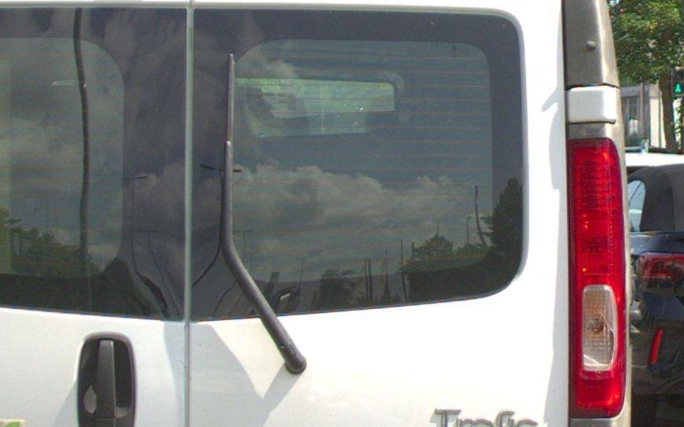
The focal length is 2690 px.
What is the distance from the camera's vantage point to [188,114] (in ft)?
17.3

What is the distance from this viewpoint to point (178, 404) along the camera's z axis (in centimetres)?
518

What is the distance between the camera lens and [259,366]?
205 inches

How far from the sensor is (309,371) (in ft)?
17.1

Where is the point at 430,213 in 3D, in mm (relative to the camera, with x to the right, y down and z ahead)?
(246, 1, 7487)

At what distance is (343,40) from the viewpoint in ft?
17.3

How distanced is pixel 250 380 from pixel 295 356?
13 cm

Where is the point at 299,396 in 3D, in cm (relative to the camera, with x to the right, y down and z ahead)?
(-8, 35, 524)

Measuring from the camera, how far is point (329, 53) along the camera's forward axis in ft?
17.1

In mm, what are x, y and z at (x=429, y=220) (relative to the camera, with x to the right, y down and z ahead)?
(244, 20, 7497)

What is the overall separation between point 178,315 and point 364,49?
627 mm

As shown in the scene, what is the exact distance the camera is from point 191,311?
5.16m

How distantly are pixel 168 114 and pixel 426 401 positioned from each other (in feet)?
2.47

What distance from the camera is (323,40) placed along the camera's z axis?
5.26m

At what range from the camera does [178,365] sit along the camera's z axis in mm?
5203
